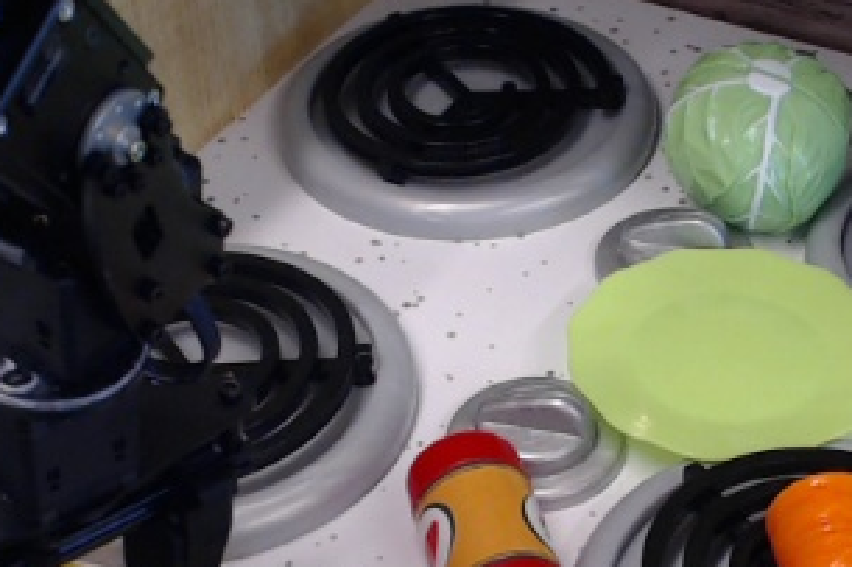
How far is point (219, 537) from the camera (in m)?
0.432
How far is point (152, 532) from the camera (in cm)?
44.1
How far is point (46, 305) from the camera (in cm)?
33.1
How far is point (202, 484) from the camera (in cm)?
41.4
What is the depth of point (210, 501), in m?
0.417
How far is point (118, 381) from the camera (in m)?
0.352
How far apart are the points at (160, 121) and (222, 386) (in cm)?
11.4
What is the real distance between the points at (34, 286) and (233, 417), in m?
0.097
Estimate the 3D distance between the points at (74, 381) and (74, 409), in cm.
0.6
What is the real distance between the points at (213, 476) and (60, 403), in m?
0.073
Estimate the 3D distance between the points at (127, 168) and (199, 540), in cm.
13.8
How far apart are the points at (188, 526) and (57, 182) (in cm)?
13.7
